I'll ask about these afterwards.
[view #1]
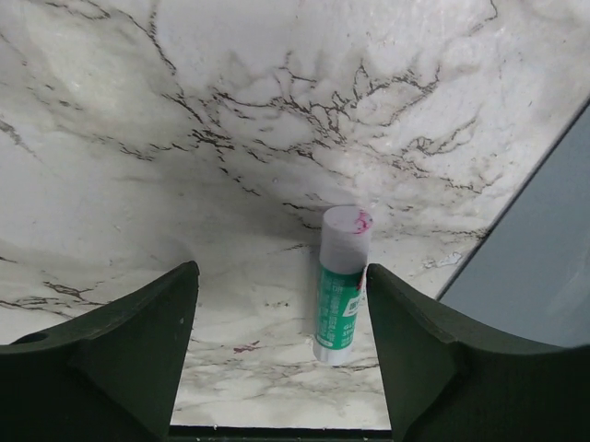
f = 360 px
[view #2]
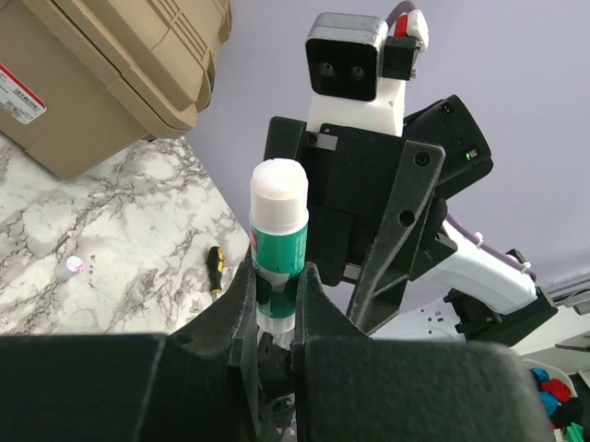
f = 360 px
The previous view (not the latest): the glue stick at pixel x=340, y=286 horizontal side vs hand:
right
